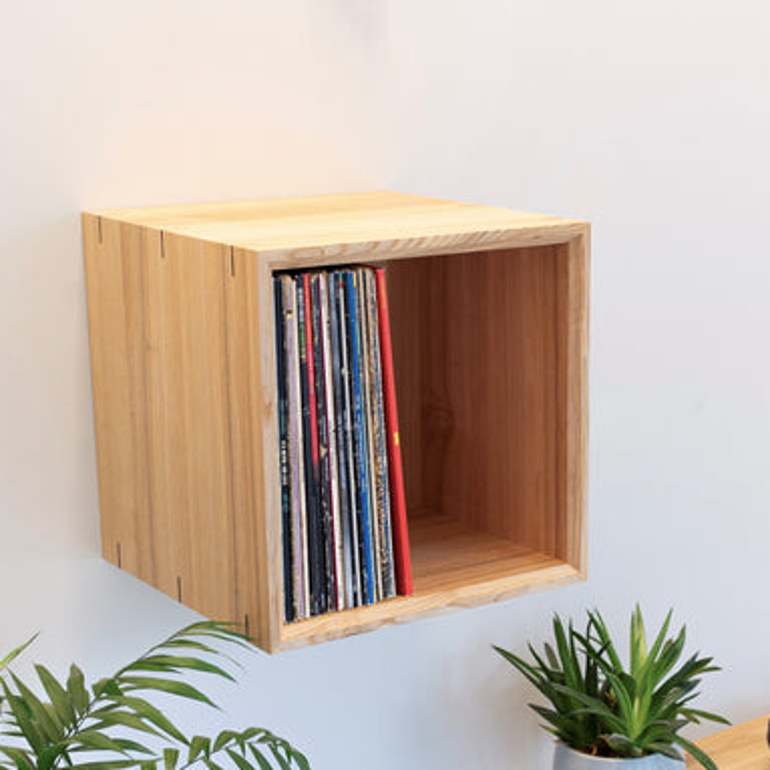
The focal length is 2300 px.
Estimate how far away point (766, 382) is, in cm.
290.9
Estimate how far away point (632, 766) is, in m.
2.566
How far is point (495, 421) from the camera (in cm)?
240.2
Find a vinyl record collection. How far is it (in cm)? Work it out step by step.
Pixel: (338, 445)
Endpoints: (330, 272), (342, 610)
Span in pixels = sqrt((342 - 330)^2 + (610 - 272)^2) = 338 px
Actual span: about 31.8 cm
Depth = focal length * actual span / span in pixels = 2300 * 31.8 / 338 = 216.4 cm
